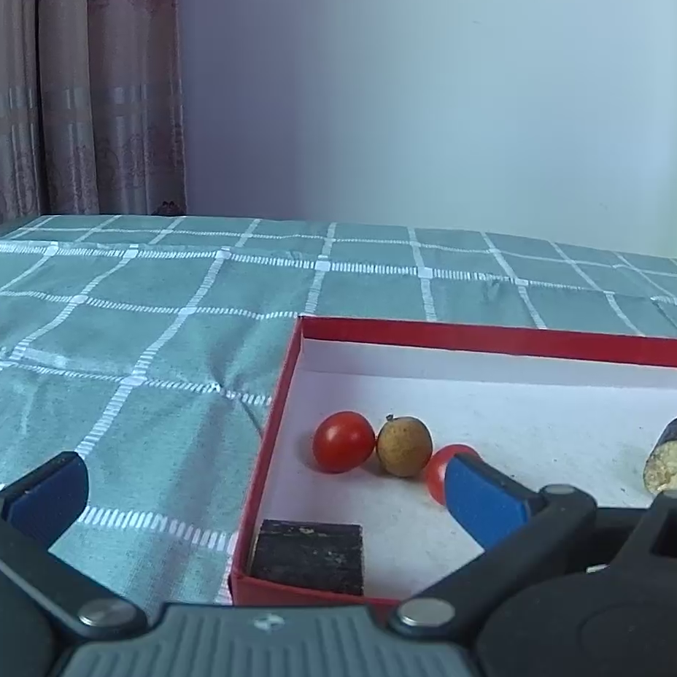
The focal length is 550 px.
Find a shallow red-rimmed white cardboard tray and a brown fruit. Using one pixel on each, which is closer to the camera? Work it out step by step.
Shallow red-rimmed white cardboard tray: pixel (548, 404), depth: about 28.3 cm
Brown fruit: pixel (402, 440), depth: about 22.7 cm
Compare the depths: 22.7 < 28.3
Answer: brown fruit
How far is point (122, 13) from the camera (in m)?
1.04
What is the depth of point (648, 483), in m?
0.21
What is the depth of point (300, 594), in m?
0.14
